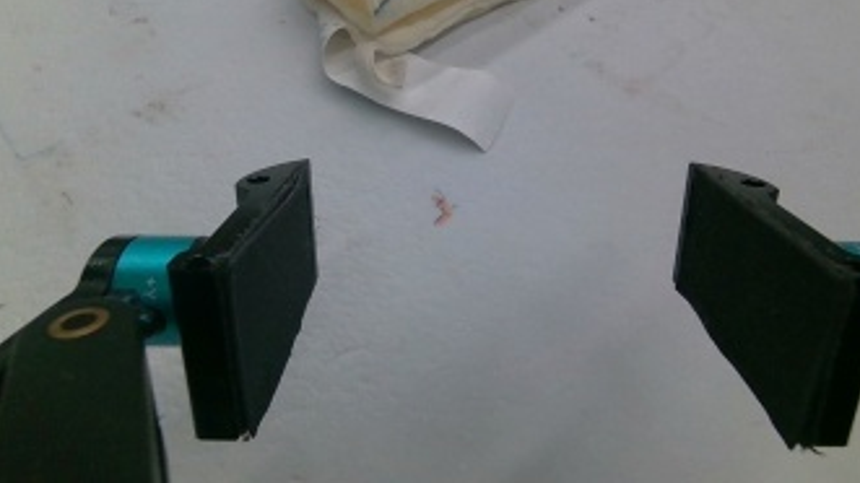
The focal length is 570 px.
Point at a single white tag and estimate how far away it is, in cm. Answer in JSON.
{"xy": [437, 92], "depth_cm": 20.2}
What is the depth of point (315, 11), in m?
0.229
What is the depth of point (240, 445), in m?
0.130
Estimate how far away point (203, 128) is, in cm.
19.1
